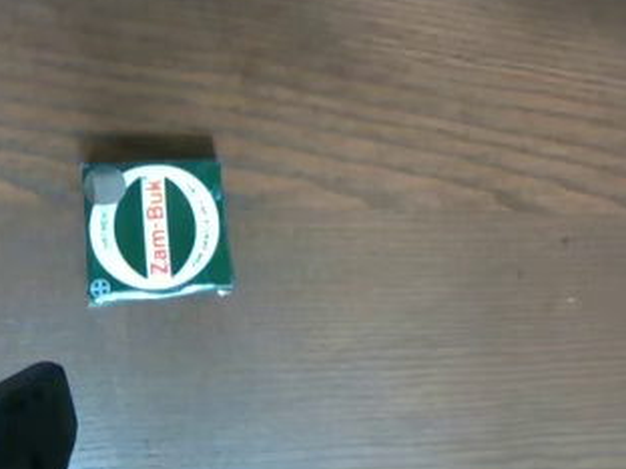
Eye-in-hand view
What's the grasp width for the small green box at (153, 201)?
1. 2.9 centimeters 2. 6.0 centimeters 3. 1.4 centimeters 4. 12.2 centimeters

2.

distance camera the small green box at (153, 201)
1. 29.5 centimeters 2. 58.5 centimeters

1.

